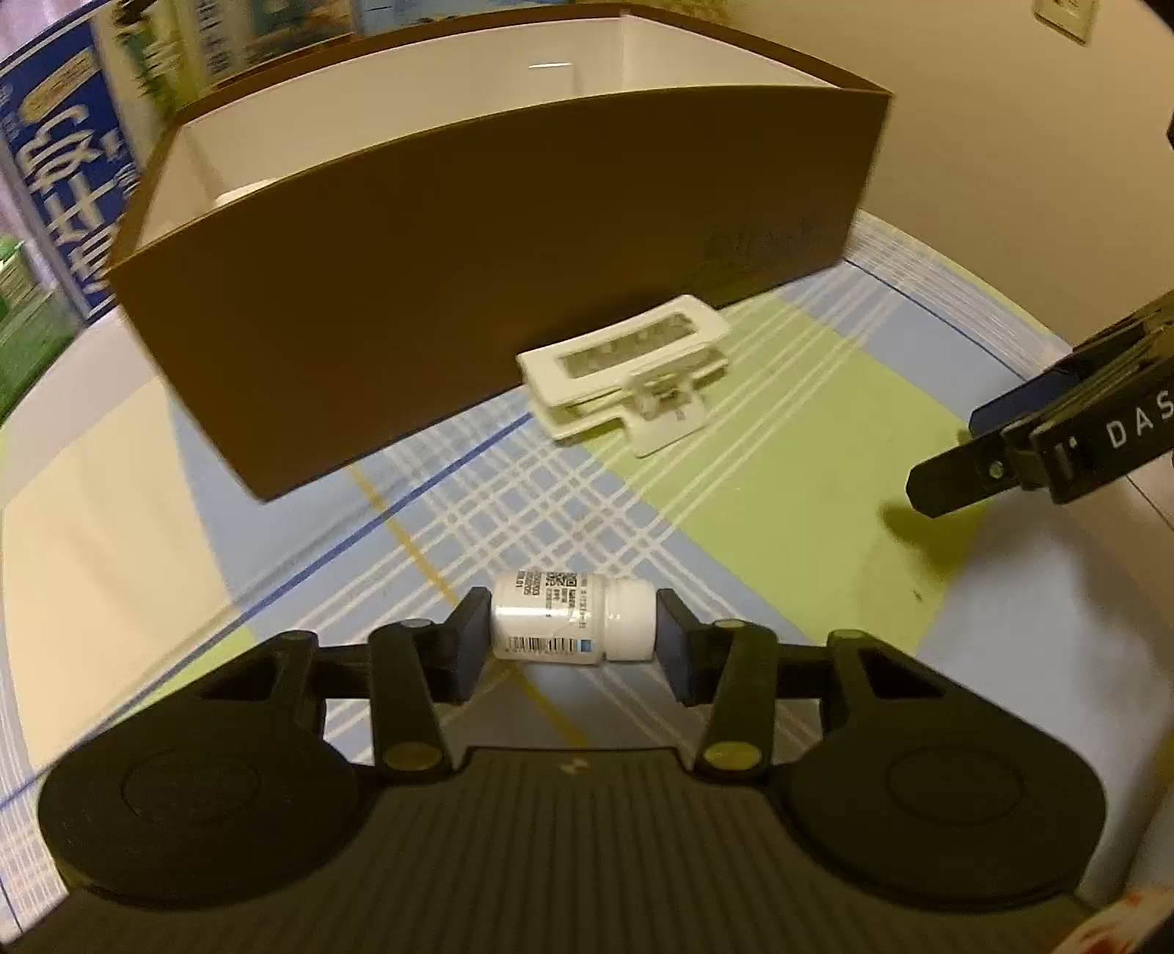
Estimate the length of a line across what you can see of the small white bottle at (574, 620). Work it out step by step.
Real span ≈ 2.4 cm
Endpoints: (572, 665), (577, 573)
Span in pixels = √((577 − 572)² + (665 − 573)²) = 92 px
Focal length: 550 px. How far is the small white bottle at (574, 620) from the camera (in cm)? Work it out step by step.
Depth = focal length × real span / span in pixels = 550 × 2.4 / 92 = 14.3 cm
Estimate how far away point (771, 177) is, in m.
0.191
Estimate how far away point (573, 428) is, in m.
0.193
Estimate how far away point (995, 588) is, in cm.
15.6
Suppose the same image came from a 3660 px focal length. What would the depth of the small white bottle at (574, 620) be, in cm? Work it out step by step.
Depth = focal length × real span / span in pixels = 3660 × 2.4 / 92 = 95.5 cm
